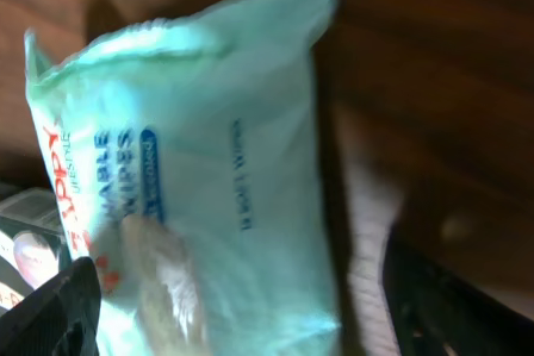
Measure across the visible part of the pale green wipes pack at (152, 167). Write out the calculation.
Physical span ~ 6.1 cm
Edge pixels: (46, 169), (317, 166)
Span in pixels = sqrt((317 - 46)**2 + (169 - 166)**2) = 271 px
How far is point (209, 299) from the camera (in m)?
0.08
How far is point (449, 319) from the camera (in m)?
0.07
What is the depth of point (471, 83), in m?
0.08
